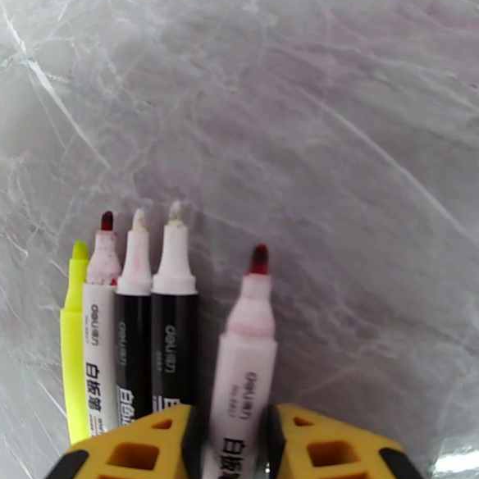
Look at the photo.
In my own camera frame, to point at the black-ended pen at [173, 282] I have to go up.
The Euclidean distance from the gripper fingertips to the white pen at [248, 344] is 2.4 cm.
The black-ended pen at [173, 282] lies ahead of the gripper tips, along the gripper axis, by 2.4 cm.
